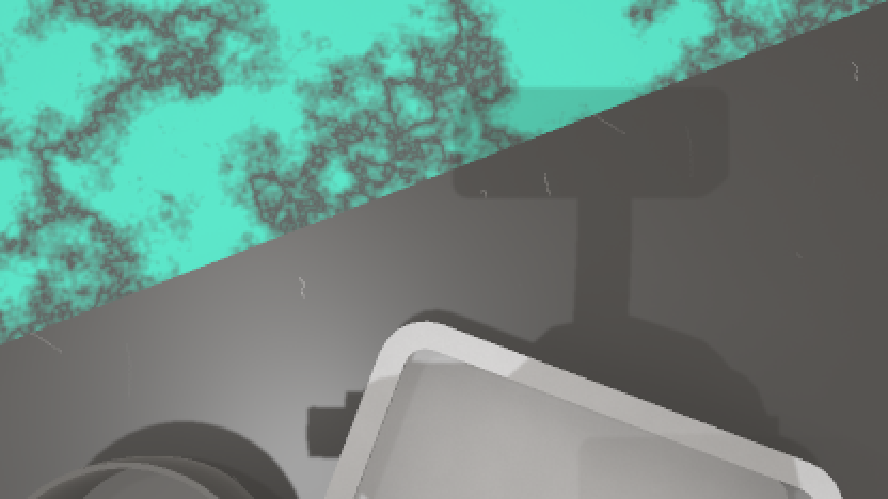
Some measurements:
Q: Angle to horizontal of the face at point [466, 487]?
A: About 0 deg.
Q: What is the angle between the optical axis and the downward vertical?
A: About 7 deg.
